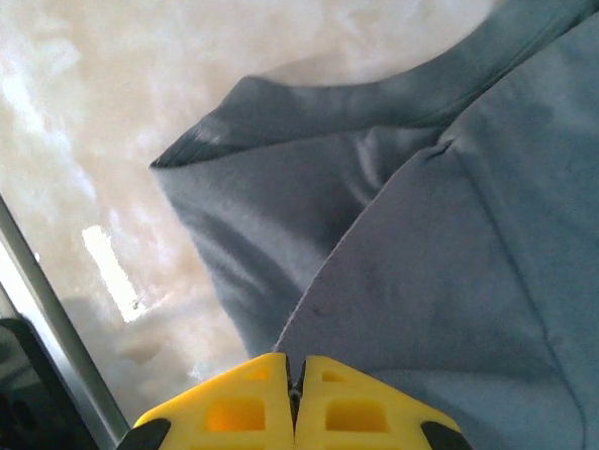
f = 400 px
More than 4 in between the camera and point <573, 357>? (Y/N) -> Y
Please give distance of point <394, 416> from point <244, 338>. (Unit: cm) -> 13.6 cm
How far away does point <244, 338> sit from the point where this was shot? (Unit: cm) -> 19.3 cm
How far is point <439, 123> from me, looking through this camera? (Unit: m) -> 0.199 m
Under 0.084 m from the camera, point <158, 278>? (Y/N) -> N
